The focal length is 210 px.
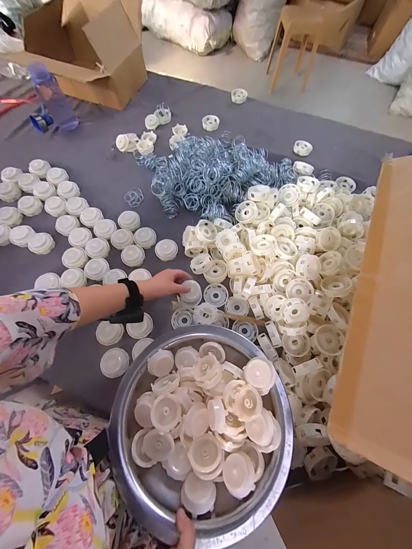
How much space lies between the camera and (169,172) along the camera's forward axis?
0.587m

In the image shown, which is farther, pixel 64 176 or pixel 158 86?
pixel 158 86

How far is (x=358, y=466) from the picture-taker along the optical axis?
36.8cm

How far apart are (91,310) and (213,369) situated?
9.25 inches

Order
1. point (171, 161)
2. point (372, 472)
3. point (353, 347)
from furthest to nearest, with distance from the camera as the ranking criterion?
1. point (171, 161)
2. point (372, 472)
3. point (353, 347)

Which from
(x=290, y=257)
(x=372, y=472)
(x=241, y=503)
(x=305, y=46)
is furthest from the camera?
(x=305, y=46)

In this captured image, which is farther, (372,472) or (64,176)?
(64,176)

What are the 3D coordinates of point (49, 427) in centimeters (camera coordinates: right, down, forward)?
(-17.1, 16.7, 23.3)

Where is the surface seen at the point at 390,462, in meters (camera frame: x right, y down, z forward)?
(0.183, 0.187, 0.212)

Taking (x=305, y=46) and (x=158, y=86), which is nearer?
(x=158, y=86)

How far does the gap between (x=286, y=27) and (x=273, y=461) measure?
2.533 m

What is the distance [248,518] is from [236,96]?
47.09 inches

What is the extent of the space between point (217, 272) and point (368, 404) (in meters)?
0.372

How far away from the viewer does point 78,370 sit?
0.511 m

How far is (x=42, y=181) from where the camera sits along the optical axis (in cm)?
62.8

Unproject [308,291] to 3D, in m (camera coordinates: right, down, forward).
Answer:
(0.240, 0.040, 0.499)

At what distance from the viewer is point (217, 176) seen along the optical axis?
0.594m

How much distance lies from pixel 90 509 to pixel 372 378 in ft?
1.119

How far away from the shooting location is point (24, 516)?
17.1 cm

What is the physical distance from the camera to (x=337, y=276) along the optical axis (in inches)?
19.71

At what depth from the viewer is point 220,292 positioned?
0.554m

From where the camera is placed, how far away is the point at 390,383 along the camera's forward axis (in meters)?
0.258

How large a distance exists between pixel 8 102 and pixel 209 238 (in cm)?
92.1
